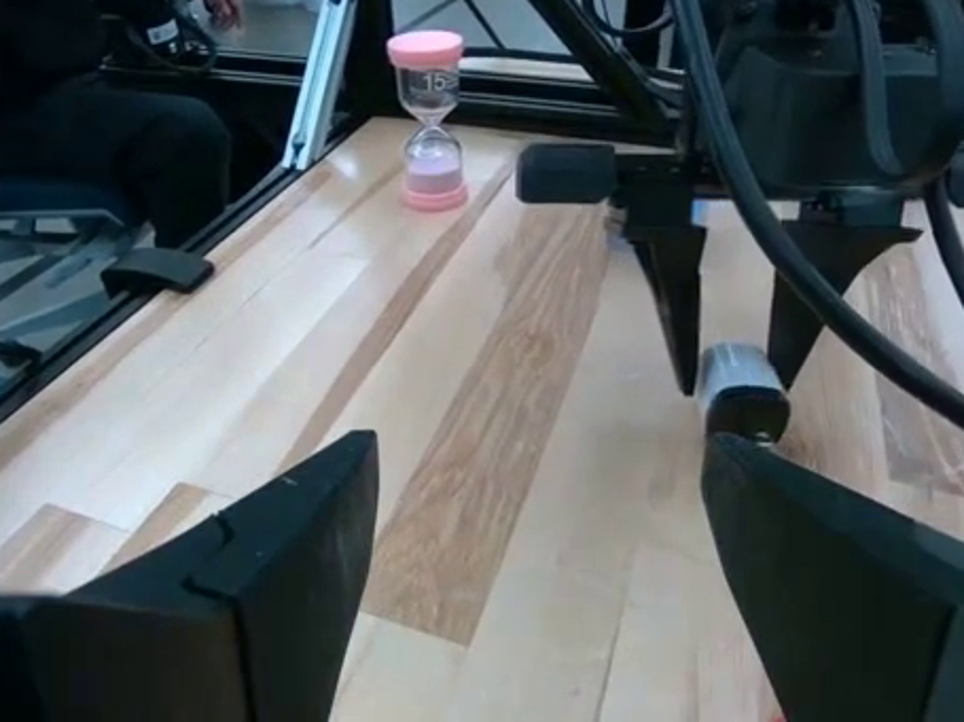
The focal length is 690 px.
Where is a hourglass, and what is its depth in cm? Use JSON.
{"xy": [422, 51], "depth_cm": 38.9}
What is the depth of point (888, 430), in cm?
28.5
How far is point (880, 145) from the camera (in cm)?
18.5
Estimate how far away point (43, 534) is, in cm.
25.6
